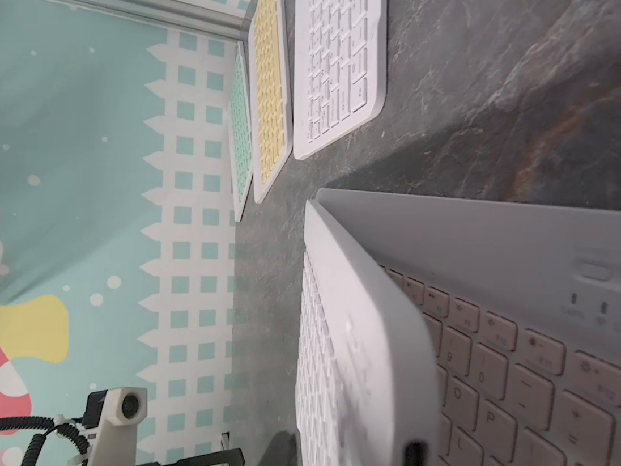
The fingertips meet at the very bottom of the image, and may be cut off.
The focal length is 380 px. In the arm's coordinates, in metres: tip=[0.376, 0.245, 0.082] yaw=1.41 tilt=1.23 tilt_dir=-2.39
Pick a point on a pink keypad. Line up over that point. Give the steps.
Pink keypad: pixel (569, 415)
Spot straight below the gripper: (532, 429)
Error right in the image ≈ 0.013 m
Error up in the image ≈ 0.007 m
Image right, in the arm's axes = (cos(yaw), sin(yaw)) = (cos(1.41), sin(1.41)) = (0.160, 0.987)
Image up, in the arm's axes = (-sin(yaw), cos(yaw)) = (-0.987, 0.160)
Move = error right × image right + error up × image up = 0.013 × (0.160, 0.987) + 0.007 × (-0.987, 0.160) = (-0.005, 0.014) m
Goal = tip + move = (0.376, 0.245) + (-0.005, 0.014) = (0.371, 0.259) m
Length of the move = √((-0.005)² + 0.014²) = 0.015 m
Lined up before the move (within 0.02 m)? 0.015 < 0.02, so yes
